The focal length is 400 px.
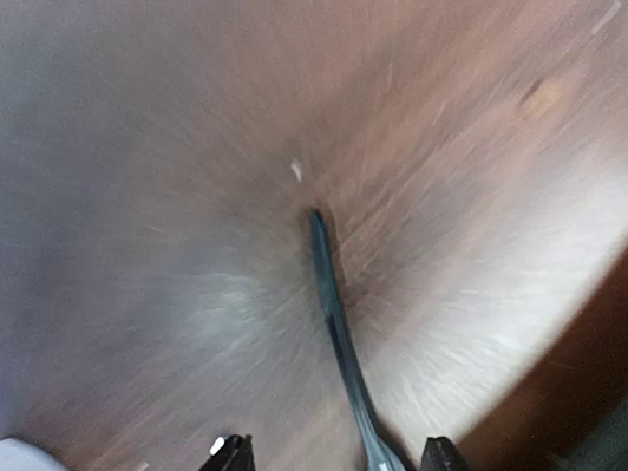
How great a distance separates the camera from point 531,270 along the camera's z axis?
0.399ft

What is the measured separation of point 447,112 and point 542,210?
46 mm

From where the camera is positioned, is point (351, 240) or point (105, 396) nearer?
point (351, 240)

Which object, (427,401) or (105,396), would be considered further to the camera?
(105,396)

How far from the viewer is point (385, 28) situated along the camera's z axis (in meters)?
0.12

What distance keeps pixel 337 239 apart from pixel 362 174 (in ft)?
0.07

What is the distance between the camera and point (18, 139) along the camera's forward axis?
0.475 feet

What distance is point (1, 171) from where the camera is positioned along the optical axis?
0.488 ft

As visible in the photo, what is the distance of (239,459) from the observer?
7.8 centimetres

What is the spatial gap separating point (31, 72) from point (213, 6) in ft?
0.30

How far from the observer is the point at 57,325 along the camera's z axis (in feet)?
0.51

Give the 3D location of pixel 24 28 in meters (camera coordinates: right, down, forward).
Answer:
(-0.137, -0.098, 0.137)

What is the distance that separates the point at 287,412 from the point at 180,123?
0.376 feet

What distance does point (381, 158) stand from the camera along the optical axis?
0.12 meters

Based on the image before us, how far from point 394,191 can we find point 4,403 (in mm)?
245

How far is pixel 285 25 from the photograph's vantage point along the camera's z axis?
0.400ft

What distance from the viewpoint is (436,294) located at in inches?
5.03

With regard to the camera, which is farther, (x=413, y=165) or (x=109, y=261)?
(x=109, y=261)

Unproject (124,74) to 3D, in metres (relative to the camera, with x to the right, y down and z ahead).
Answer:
(-0.073, -0.062, 0.133)

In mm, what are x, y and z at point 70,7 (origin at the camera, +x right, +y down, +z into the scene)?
(-107, -99, 132)

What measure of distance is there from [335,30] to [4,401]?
25.9cm
